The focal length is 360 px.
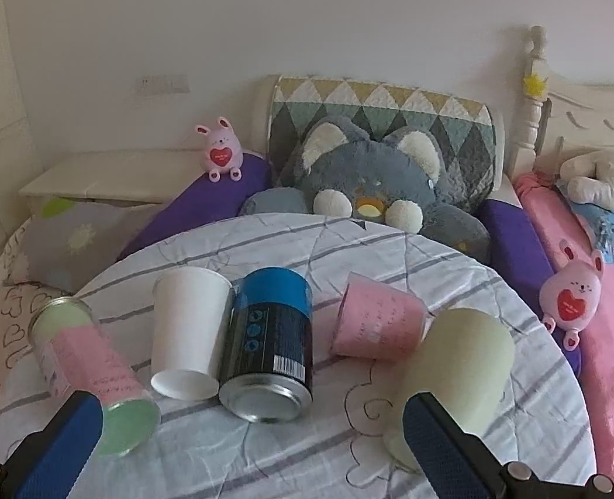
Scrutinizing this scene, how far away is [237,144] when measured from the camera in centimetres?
90.3

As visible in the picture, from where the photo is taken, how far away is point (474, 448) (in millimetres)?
72

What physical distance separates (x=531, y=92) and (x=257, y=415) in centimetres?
112.3

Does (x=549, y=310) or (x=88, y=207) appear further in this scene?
(x=88, y=207)

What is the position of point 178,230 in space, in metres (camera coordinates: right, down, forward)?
(-0.259, -0.043, 0.704)

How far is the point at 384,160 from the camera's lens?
0.855 metres

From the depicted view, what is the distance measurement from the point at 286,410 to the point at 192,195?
27.22 inches

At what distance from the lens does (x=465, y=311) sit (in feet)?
0.797

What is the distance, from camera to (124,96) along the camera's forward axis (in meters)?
1.274

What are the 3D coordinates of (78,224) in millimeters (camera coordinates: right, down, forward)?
(-702, -97, 963)

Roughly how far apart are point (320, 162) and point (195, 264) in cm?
59.5

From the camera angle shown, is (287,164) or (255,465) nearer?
(255,465)

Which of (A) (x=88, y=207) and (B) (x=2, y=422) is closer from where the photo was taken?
(B) (x=2, y=422)

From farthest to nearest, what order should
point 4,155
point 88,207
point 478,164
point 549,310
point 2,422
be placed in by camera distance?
point 4,155 > point 88,207 > point 478,164 > point 549,310 > point 2,422

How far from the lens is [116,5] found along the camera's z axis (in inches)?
40.86

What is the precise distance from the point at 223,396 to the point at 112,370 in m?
0.078

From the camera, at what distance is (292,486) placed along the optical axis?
20.0cm

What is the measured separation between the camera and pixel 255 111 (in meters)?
1.029

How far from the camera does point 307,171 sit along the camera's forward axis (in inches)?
36.37

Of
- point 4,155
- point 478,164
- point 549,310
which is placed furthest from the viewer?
point 4,155

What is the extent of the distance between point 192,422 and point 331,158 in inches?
30.20

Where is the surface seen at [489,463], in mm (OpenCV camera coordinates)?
(45, 47, 66)

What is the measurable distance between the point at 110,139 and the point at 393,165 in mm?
1244
